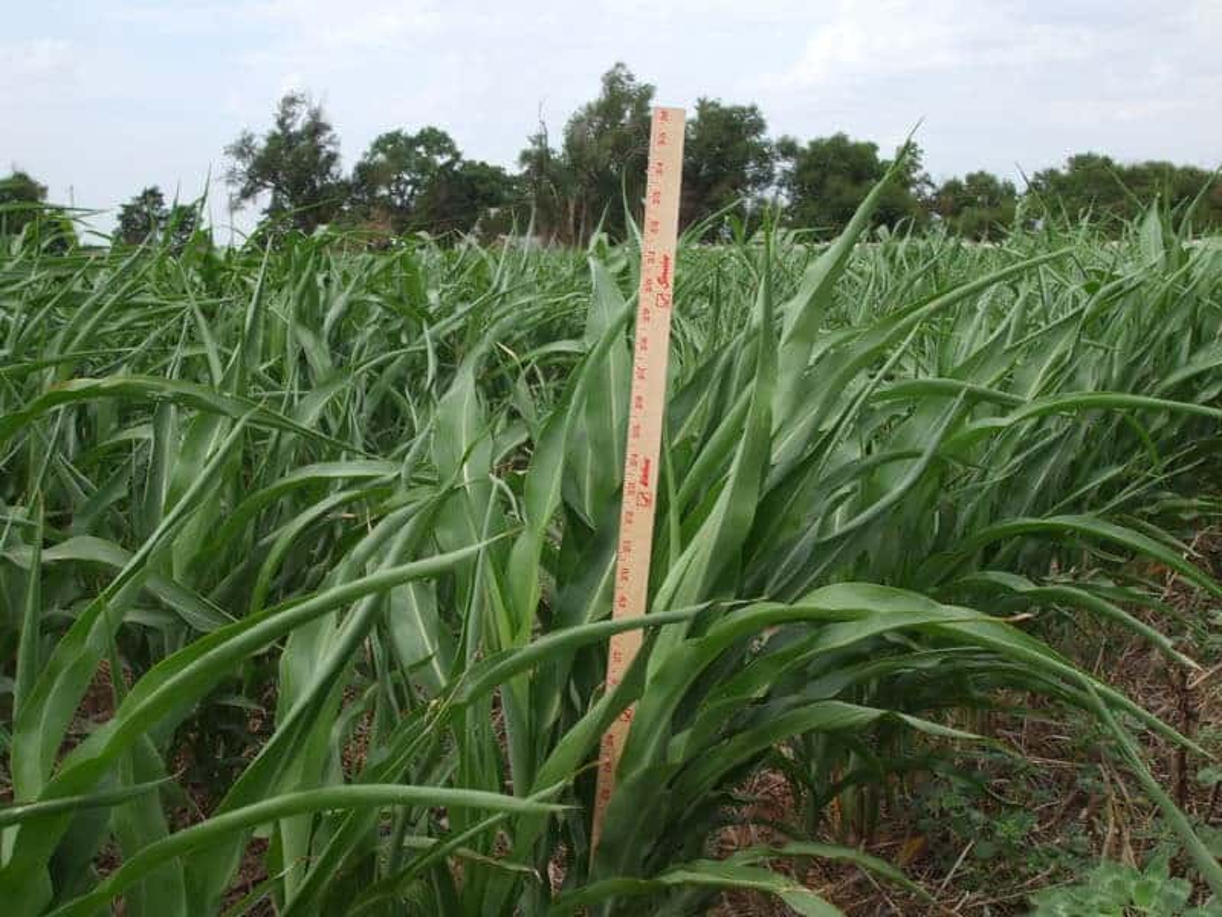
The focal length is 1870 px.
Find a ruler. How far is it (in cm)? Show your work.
Pixel: (640, 425)
Opposite edges: (591, 847), (671, 113)
Size in the image = sqrt((671 - 591)^2 + (847 - 113)^2) = 738 px
Actual size: about 89.0 cm
Distance = focal length * actual size / size in the image = 1870 * 89.0 / 738 = 225.5 cm
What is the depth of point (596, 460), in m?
2.368
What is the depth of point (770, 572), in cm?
231.6
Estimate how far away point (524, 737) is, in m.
2.225
